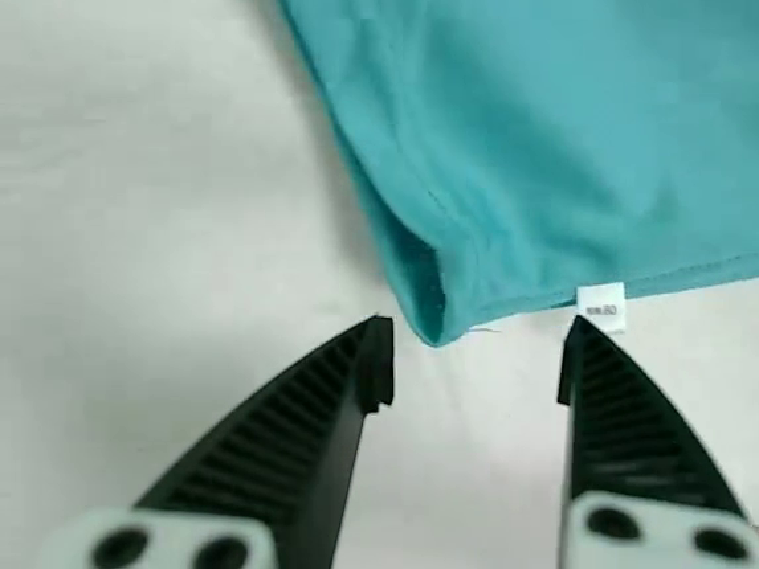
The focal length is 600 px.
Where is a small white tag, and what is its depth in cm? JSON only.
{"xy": [603, 305], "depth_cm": 19.0}
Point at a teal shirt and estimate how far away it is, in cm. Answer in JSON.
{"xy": [570, 106], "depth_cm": 16.4}
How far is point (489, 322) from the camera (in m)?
0.19
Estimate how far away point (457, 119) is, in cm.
16.6
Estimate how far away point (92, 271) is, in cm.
18.4
